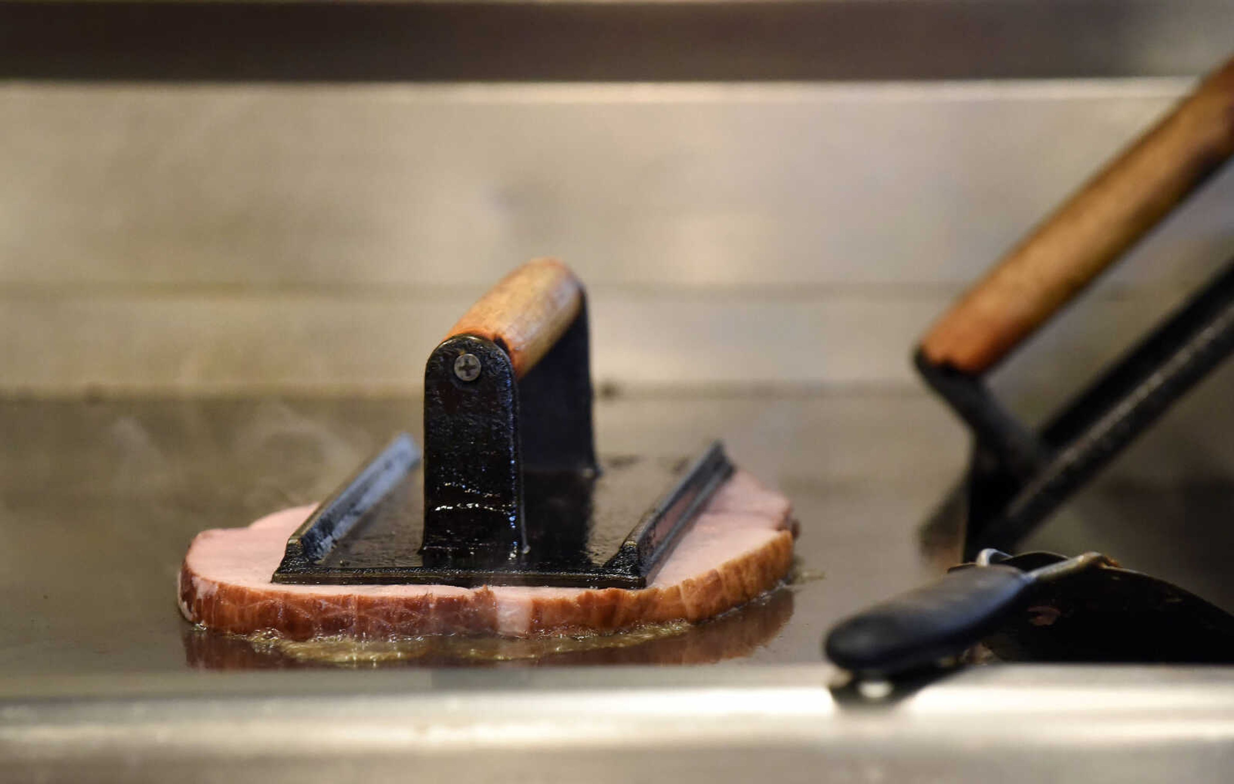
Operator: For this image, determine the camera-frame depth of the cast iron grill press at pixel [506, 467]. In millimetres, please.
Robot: Approximately 605 millimetres.
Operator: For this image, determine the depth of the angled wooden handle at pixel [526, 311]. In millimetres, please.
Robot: Approximately 628 millimetres.
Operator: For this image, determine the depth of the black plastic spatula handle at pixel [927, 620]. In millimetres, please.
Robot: Approximately 520 millimetres.
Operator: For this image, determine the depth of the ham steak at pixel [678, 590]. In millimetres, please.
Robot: Approximately 599 millimetres.
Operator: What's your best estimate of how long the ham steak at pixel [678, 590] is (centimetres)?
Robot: Approximately 18.4 centimetres.
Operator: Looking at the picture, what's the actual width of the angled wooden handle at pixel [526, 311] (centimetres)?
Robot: Approximately 2.6 centimetres.
